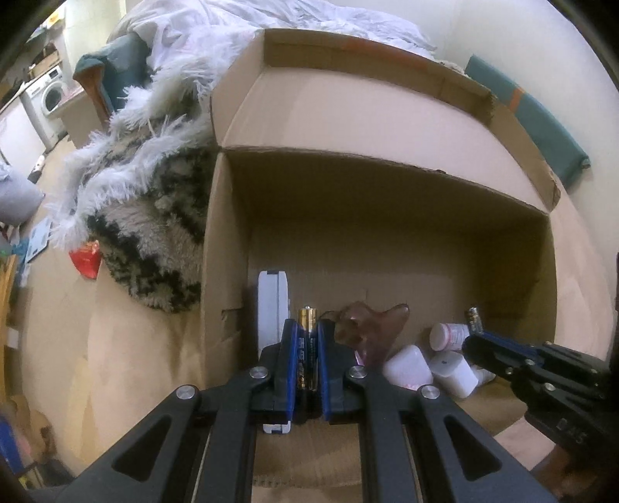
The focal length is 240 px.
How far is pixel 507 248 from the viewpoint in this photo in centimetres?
19.1

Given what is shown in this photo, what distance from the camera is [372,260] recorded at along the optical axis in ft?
0.687

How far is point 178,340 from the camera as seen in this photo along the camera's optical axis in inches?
7.44

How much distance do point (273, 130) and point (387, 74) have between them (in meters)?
0.185

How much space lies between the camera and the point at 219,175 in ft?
0.344

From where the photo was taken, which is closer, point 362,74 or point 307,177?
point 307,177

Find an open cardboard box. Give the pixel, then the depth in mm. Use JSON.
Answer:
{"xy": [387, 231], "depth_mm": 215}

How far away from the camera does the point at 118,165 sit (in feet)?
0.513

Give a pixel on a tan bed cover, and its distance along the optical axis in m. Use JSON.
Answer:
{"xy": [135, 348], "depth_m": 0.178}

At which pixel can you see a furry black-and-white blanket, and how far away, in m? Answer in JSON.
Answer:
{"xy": [154, 193], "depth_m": 0.152}

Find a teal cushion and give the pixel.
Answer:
[533, 120]

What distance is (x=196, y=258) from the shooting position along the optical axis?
0.541 ft

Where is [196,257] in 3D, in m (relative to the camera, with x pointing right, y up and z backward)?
(-0.083, 0.005, -0.165)

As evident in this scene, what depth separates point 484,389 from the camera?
0.185 metres

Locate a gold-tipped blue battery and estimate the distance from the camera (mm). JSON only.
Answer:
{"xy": [307, 348], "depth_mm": 106}

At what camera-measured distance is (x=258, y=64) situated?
0.157 m

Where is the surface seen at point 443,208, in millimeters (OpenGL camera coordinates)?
(106, 43, -161)

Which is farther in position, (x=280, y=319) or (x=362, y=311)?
(x=362, y=311)

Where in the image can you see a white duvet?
(309, 19)

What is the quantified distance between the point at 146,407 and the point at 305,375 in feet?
0.588

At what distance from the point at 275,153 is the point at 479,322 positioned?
0.538ft

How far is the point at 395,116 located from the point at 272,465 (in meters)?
0.298

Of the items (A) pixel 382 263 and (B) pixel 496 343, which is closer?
(B) pixel 496 343
